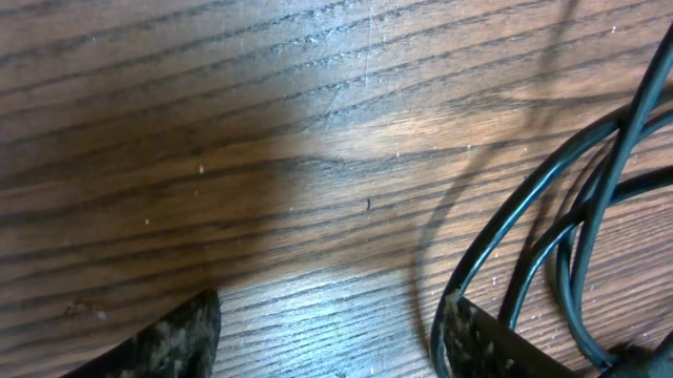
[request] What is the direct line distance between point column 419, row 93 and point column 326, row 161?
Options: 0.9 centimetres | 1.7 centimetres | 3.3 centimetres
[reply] 3.3 centimetres
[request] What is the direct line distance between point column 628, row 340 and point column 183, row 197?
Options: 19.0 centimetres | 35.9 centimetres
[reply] 19.0 centimetres
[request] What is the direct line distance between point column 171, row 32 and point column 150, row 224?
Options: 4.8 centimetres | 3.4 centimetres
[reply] 4.8 centimetres
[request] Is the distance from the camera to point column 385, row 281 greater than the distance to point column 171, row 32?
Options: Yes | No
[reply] Yes
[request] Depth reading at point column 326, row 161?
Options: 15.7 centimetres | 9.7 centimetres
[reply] 9.7 centimetres
